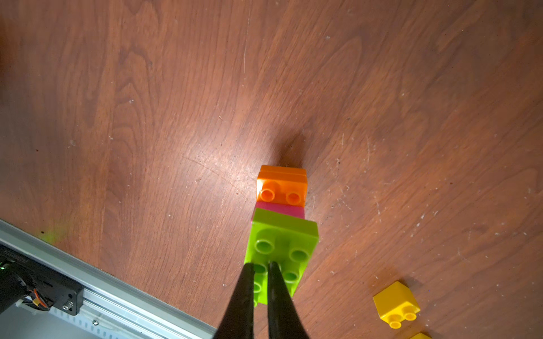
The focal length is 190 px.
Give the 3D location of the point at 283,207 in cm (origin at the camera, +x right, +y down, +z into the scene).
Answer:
(1.3, 2.4, 11.9)

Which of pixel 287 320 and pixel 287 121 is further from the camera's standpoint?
pixel 287 121

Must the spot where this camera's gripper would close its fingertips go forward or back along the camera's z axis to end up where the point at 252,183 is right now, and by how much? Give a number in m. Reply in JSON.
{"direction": "forward", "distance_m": 0.074}

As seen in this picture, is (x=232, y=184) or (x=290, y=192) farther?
(x=232, y=184)

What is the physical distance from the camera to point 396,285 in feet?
0.597

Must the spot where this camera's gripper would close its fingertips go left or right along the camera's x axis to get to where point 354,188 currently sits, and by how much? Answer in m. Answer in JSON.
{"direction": "right", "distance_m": 0.075}

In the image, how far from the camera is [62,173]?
203 millimetres

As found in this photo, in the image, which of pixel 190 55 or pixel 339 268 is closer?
pixel 190 55

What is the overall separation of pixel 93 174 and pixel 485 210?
35.0 centimetres

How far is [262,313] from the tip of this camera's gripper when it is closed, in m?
0.189

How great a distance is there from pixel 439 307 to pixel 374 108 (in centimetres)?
20.1

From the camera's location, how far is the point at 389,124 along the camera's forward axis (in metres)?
0.134

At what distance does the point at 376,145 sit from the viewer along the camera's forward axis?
14.1cm

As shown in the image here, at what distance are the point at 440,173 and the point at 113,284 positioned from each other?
0.407 m

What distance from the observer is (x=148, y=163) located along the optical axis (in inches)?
7.15

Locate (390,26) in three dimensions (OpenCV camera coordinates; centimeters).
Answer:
(7.8, -7.9, 11.5)

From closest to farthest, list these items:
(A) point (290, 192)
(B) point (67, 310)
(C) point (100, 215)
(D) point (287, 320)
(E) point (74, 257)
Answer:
(D) point (287, 320) → (A) point (290, 192) → (C) point (100, 215) → (E) point (74, 257) → (B) point (67, 310)

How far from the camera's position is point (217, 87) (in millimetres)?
145

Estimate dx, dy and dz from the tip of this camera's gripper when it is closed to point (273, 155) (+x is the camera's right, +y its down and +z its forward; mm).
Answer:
(9, -59, 62)

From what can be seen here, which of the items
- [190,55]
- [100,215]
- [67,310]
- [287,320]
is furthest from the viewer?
[67,310]

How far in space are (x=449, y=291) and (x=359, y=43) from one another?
0.223m

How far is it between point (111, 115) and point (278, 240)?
0.580ft

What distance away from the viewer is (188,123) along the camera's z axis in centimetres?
16.0

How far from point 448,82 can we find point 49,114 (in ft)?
1.055

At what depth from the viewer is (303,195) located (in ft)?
0.394

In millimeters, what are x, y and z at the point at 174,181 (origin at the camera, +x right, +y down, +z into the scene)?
(-84, 14, 184)

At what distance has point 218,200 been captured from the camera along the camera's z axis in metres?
0.183
